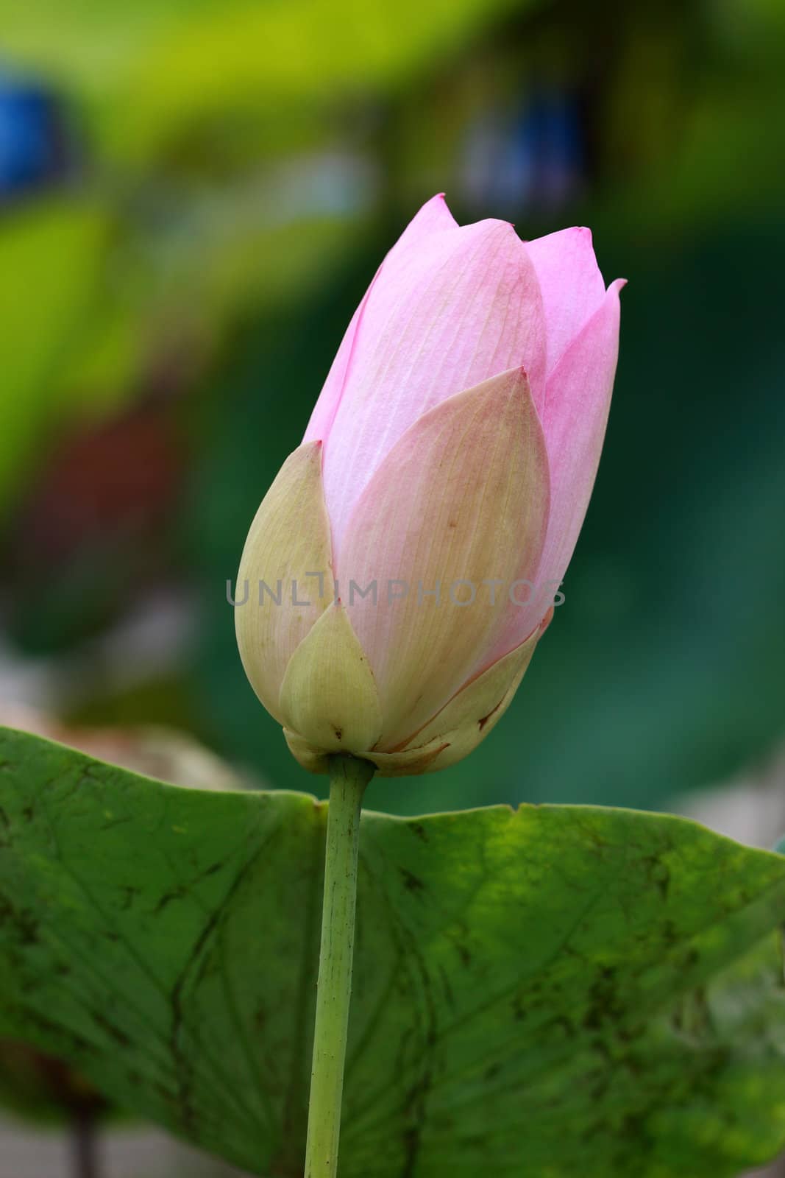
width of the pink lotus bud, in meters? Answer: 0.052
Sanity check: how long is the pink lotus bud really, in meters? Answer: 0.101
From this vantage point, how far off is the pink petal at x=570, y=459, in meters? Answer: 0.335
